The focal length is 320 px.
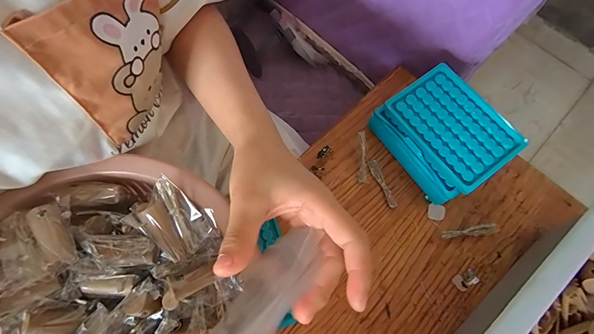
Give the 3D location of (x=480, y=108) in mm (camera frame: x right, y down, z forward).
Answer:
(214, -68, 373)

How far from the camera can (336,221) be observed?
7.33 inches

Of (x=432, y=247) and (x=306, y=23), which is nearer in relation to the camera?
(x=432, y=247)

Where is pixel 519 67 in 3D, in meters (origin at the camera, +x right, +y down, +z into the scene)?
(0.817, -0.365, 1.174)

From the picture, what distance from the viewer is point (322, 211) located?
19.0 centimetres

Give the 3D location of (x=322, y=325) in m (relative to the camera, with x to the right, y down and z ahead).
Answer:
(0.027, 0.169, 0.341)

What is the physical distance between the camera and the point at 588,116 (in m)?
1.15

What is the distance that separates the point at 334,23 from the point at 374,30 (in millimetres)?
78

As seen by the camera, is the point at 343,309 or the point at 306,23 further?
the point at 306,23

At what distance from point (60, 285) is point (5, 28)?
21.2cm

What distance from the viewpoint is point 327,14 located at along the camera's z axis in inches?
20.07

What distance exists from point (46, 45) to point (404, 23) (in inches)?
15.51

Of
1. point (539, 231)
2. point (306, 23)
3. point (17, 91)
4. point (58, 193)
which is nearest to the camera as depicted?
point (17, 91)

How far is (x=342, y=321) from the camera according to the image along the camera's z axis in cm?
34.4

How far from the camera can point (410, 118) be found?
14.39 inches

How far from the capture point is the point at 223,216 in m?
0.26

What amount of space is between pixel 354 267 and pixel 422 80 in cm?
29.3

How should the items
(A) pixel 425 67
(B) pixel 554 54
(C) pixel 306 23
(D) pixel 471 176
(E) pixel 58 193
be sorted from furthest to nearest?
(B) pixel 554 54 → (C) pixel 306 23 → (A) pixel 425 67 → (D) pixel 471 176 → (E) pixel 58 193

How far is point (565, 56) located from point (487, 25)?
1.15 metres

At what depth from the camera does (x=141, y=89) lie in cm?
25.1

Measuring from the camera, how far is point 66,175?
0.27 meters

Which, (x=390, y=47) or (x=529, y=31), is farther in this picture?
(x=529, y=31)

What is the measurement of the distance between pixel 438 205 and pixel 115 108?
0.35m
